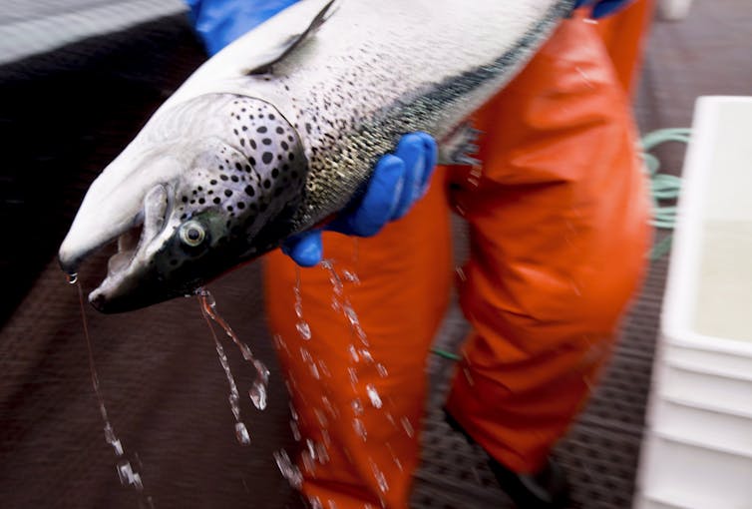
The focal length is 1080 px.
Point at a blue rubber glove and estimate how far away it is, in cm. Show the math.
Position in the image: (376, 199)
Edge pixels: (296, 262), (436, 147)
Apparent size = sqrt((436 - 296)^2 + (262 - 147)^2) = 181 px
Real size: about 17.0 cm
Distance from the camera = focal length * real size / apparent size = 1080 * 17.0 / 181 = 101.4 cm
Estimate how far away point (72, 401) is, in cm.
133.4
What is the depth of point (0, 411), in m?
1.225
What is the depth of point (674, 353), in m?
1.033
